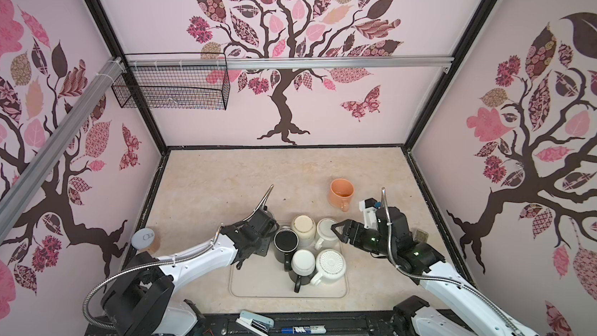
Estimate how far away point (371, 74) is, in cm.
102.3
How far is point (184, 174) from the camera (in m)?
1.14
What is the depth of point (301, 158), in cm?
118.5
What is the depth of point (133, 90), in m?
0.97
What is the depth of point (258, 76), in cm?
101.9
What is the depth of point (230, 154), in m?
1.21
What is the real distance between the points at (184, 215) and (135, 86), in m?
0.52
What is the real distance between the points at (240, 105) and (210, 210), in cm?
46.5
